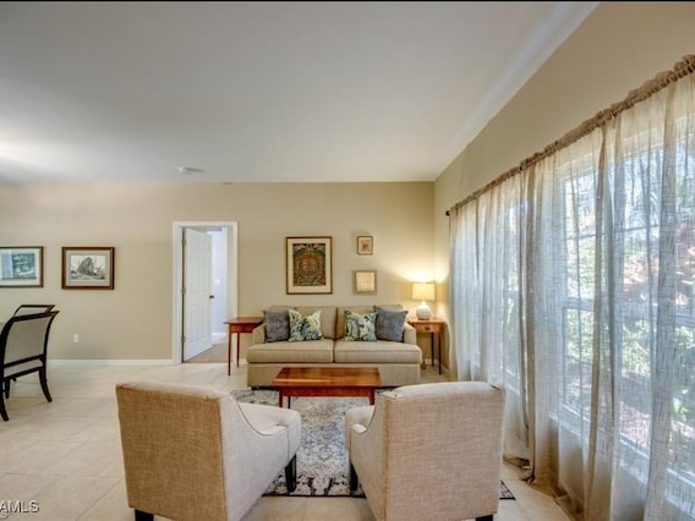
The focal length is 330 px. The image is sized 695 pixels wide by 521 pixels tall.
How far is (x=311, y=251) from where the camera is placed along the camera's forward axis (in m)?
4.67

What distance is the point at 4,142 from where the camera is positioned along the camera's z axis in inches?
123

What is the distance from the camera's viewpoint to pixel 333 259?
4.69m

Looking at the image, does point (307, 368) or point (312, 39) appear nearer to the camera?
point (312, 39)

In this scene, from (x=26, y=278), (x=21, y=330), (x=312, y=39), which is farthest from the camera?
(x=26, y=278)

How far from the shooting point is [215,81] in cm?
215

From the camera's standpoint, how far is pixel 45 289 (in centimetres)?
463

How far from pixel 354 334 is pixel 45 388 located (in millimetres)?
3204

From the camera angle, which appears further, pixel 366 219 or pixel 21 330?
pixel 366 219

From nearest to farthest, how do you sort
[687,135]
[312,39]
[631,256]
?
1. [687,135]
2. [631,256]
3. [312,39]

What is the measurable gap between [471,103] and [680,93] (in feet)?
4.88

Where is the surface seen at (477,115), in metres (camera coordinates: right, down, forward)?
(1.06, -1.18, 2.67)

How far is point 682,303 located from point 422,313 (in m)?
3.20

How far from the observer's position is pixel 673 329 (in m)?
1.16

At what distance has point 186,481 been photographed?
4.64 feet

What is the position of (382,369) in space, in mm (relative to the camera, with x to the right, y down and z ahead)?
(384, 1209, 3611)

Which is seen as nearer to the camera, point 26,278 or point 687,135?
point 687,135

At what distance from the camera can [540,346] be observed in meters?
1.94

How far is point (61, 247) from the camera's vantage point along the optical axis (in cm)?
464

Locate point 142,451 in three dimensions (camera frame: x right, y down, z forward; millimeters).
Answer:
(-923, 862, 1464)

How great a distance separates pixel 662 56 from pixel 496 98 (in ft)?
4.03

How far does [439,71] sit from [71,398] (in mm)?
4547

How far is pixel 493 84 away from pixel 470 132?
30.9 inches
